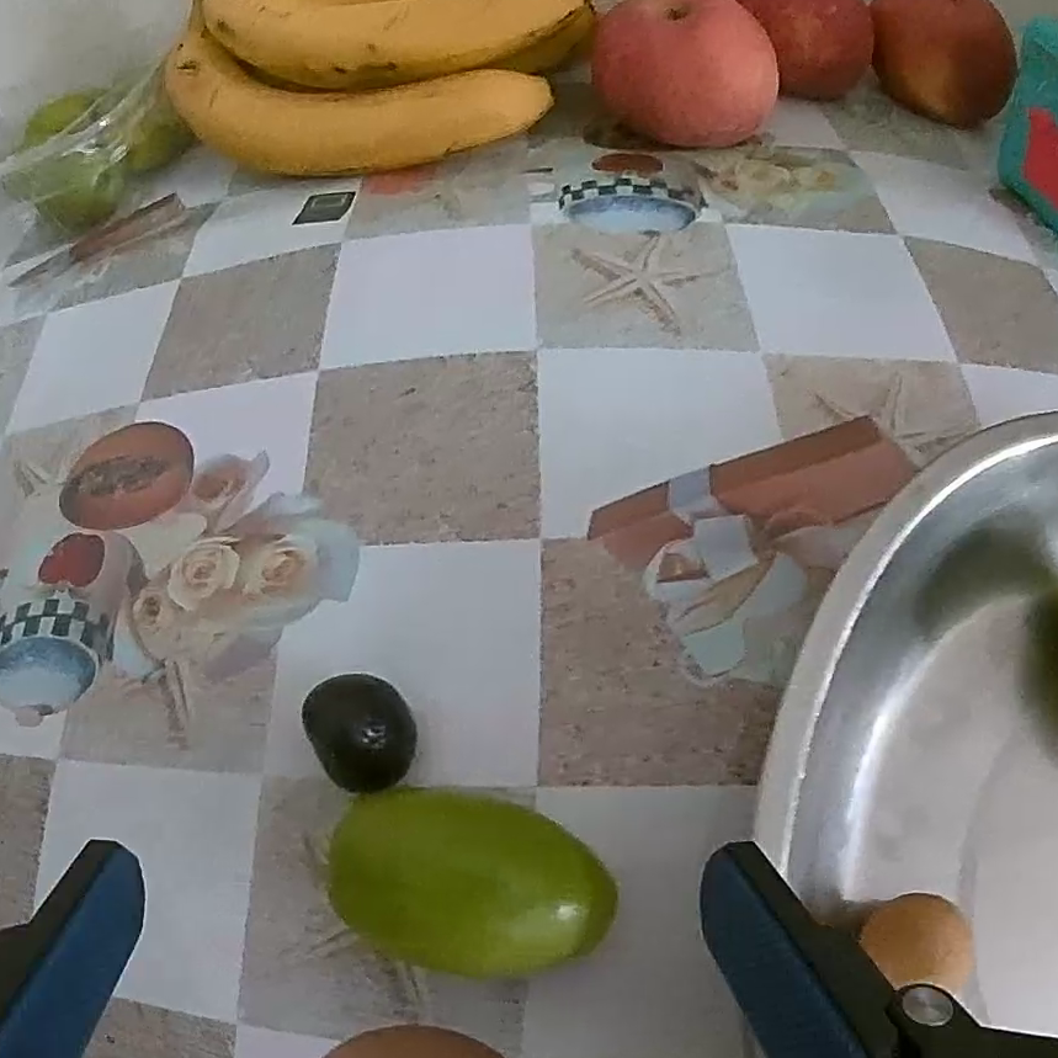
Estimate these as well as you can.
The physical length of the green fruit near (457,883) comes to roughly 5.6 cm.
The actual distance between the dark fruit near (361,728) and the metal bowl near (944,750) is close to 13.3 cm.
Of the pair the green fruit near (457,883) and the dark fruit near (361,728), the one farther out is the dark fruit.
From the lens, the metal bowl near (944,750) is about 14.2 cm away.
